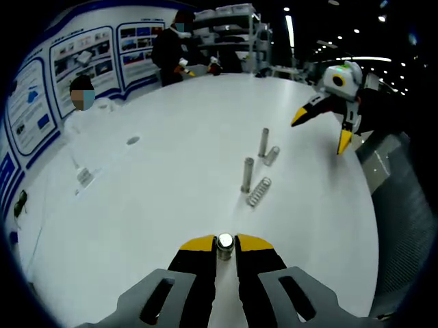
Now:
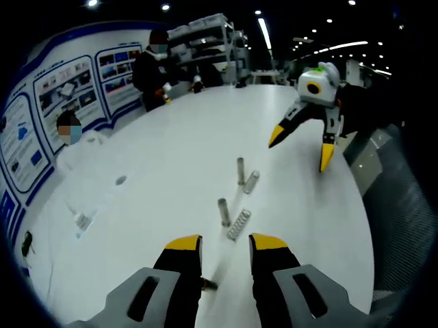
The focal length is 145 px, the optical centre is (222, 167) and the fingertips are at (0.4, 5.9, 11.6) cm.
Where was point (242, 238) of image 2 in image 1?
[261, 207]
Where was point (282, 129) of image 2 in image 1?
[306, 112]
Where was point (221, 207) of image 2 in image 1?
[246, 167]
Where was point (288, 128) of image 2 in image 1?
[310, 113]
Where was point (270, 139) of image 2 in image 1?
[293, 119]
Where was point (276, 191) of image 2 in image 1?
[294, 169]
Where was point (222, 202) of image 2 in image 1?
[248, 161]
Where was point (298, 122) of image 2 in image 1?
[319, 111]
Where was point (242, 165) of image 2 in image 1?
[266, 136]
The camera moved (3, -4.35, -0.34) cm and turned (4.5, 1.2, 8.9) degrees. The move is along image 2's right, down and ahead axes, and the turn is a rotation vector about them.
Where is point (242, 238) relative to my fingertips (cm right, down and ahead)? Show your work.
In image 1: (261, 207)
Lens distortion: too large to triangulate
Estimated depth ~ 19.4 cm
Right of the camera ~ 2.9 cm
Down from the camera ~ 10.5 cm
From the fingertips = (right, down, depth) - fingertips = (2.9, 10.5, 19.4) - (0.4, 5.9, 11.6) = (2.5, 4.6, 7.8) cm
If I closed now, would that point be between the fingertips? no
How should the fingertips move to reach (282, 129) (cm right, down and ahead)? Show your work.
In image 1: (306, 112)
Lens distortion: too large to triangulate
Estimated depth ~ 26.0 cm
Right of the camera ~ 11.8 cm
Down from the camera ~ -7.5 cm
From the fingertips = (right, down, depth) - fingertips = (11.8, -7.5, 26.0) - (0.4, 5.9, 11.6) = (11.4, -13.4, 14.4) cm
If I closed now, would that point be between the fingertips? no
